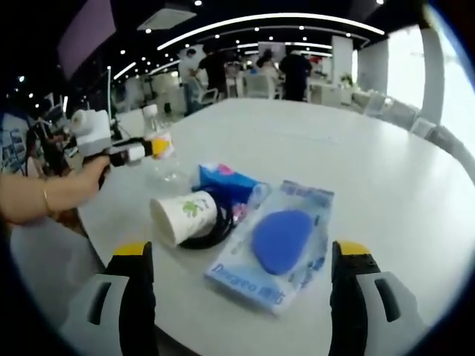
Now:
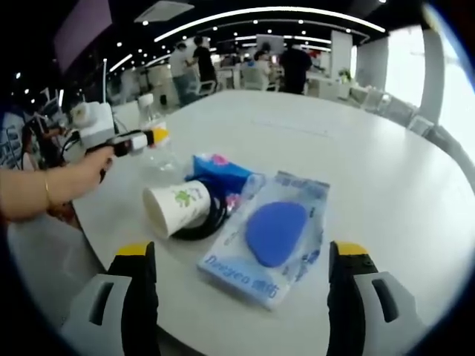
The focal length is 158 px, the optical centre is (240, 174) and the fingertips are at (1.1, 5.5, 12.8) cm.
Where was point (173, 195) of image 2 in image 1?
[180, 206]
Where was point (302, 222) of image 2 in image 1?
[307, 230]
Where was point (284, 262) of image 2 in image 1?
[290, 269]
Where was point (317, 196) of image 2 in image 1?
[321, 204]
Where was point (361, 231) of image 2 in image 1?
[365, 237]
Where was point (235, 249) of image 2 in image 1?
[242, 257]
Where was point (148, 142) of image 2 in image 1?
[145, 154]
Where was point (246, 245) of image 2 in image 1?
[252, 254]
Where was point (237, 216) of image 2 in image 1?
[244, 225]
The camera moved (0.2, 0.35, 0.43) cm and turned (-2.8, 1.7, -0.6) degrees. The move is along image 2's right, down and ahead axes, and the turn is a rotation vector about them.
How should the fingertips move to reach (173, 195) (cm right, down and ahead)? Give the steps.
Same point in image 1: (180, 206)
Lens distortion: small
Corrected for the turn = (180, 206) rotated by (2.8, -1.7, 0.6) degrees = (175, 198)
Disparity in y = 198 - 195 = 3 px, too small to triangulate
Estimated depth ≈ 18.1 cm
Right of the camera ≈ -8.3 cm
Down from the camera ≈ 2.6 cm
Offset = (right, down, depth) - fingertips = (-8.3, 2.6, 18.1) - (1.1, 5.5, 12.8) = (-9.4, -2.9, 5.3) cm
Between the fingers? no
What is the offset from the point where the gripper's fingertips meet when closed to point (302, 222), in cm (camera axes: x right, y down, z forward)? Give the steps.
Same point in image 1: (307, 230)
Lens distortion: too large to triangulate
Estimated depth ≈ 20.4 cm
Right of the camera ≈ 8.8 cm
Down from the camera ≈ 6.7 cm
Offset = (right, down, depth) - fingertips = (8.8, 6.7, 20.4) - (1.1, 5.5, 12.8) = (7.7, 1.2, 7.6) cm
Between the fingers? no
